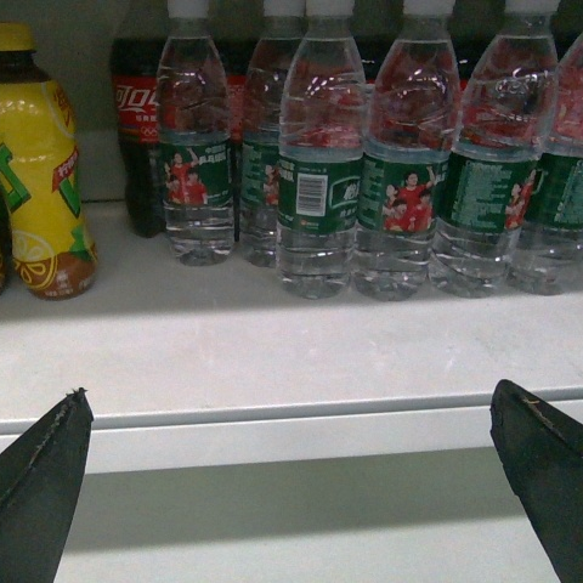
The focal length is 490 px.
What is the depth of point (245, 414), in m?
0.297
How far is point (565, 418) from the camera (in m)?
0.086
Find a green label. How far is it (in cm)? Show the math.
Position in the image: (398, 193)
Edge pixels: (361, 191), (435, 198)
Span in the image = sqrt((435 - 361)**2 + (198 - 191)**2) = 74 px
Real span ~ 5.3 cm
Depth = focal length * real span / span in the image = 490 * 5.3 / 74 = 35.1 cm
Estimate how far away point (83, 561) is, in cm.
46.9
